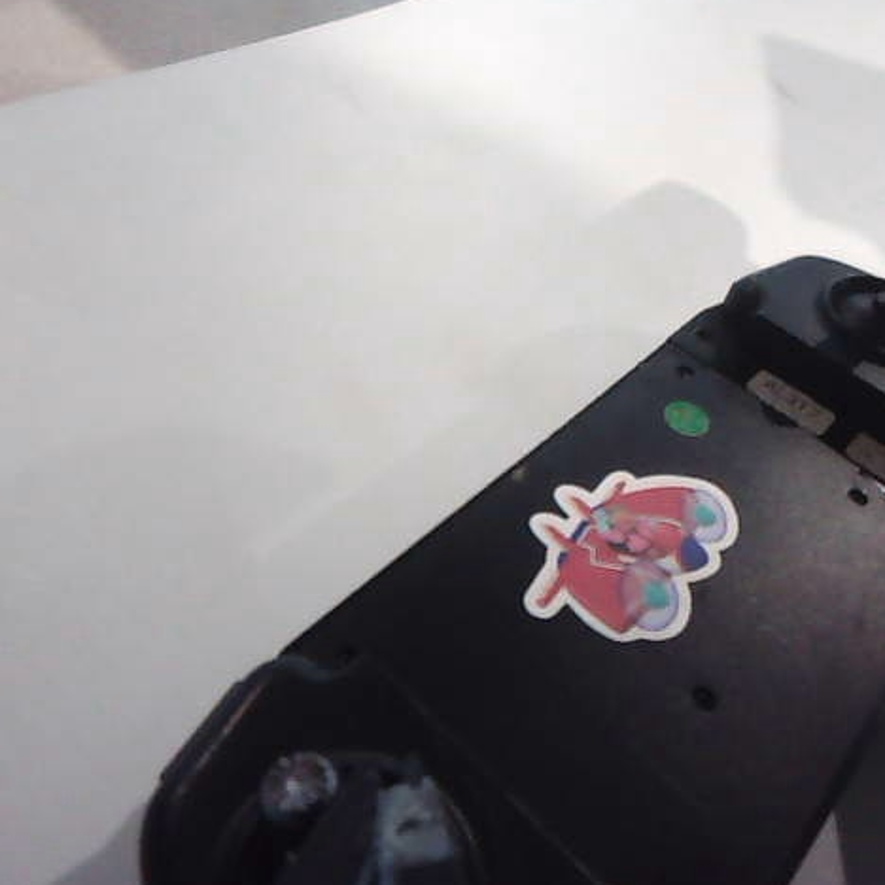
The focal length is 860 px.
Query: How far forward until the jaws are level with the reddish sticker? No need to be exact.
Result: 3 inches
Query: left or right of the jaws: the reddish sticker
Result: Right
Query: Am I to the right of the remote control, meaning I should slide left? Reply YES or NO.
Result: NO
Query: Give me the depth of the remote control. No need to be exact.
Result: 6 inches
